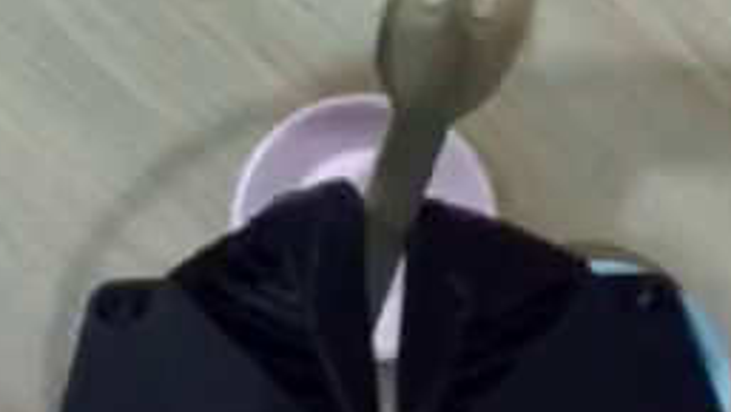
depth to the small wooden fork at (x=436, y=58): 18.9 cm.
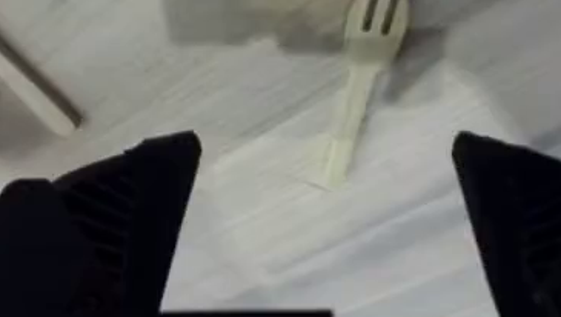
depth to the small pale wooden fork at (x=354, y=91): 26.3 cm.
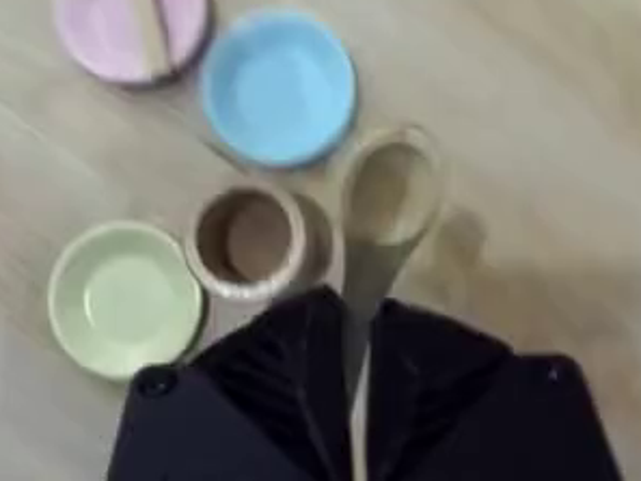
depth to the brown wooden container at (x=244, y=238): 37.4 cm.
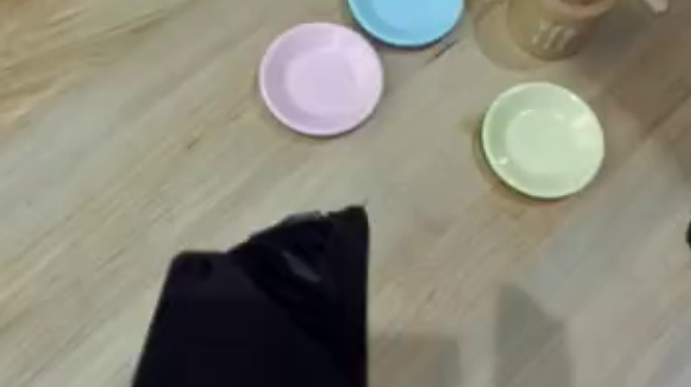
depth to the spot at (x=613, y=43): 49.0 cm.
